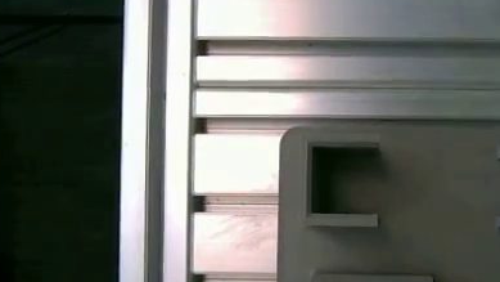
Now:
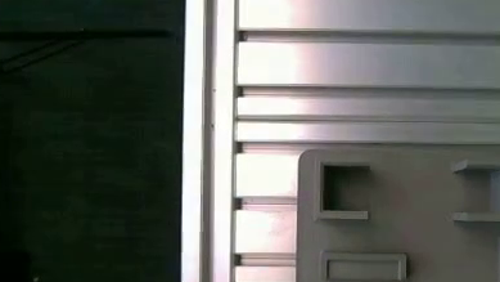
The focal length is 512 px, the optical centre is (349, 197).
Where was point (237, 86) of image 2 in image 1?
[196, 41]
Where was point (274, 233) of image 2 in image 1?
[248, 245]
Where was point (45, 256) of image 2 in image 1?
[31, 261]
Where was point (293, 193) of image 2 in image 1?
[274, 189]
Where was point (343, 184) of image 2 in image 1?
[343, 178]
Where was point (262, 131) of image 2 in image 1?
[232, 103]
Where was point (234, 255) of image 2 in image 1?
[192, 275]
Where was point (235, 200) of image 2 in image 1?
[195, 198]
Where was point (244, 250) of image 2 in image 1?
[207, 268]
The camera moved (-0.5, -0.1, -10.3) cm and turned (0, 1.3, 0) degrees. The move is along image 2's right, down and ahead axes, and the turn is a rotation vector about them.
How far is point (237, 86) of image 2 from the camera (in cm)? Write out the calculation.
Same point in image 1: (196, 41)
Lens distortion: small
With the camera's turn undone = (196, 41) rotated by (0, -1.3, 0) degrees = (183, 40)
Parallax in x = 183 - 237 = -54 px
Pixels from centre = 183 - 349 = -166 px
Depth = (focal length · move right - pixels from centre · move ahead) / parallax = (512 · (-0.5) - (-166) · (-10.3)) / (-54) = (-256 - 1709.8) / (-54) = -1965.8 / (-54) = 36.4 cm
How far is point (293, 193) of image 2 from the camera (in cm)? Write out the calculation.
Same point in image 1: (274, 189)
Lens distortion: small
With the camera's turn undone = (274, 189) rotated by (0, -1.3, 0) degrees = (262, 189)
Parallax in x = 262 - 293 = -31 px
Pixels from centre = 262 - 349 = -87 px
Depth = (focal length · move right - pixels from centre · move ahead) / parallax = (512 · (-0.5) - (-87) · (-10.3)) / (-31) = (-256 - 896.1) / (-31) = -1152.1 / (-31) = 37.2 cm
